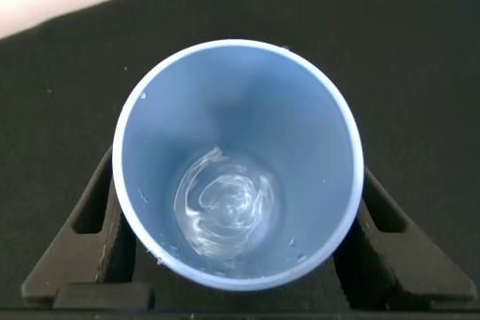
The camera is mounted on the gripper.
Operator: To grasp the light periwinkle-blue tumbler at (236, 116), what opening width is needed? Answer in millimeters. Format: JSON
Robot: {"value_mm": 67}
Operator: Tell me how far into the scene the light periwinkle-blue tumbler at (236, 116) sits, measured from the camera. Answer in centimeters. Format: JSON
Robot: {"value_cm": 11.4}
